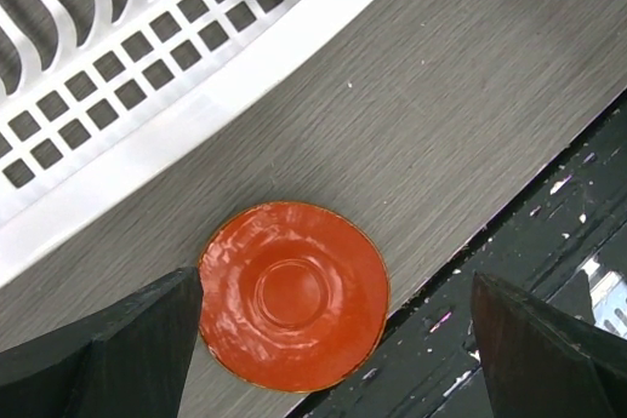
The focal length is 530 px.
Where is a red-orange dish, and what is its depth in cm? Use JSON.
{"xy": [295, 280], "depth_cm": 32.4}
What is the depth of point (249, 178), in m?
0.330
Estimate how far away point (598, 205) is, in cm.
35.7
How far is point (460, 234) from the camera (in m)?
0.348
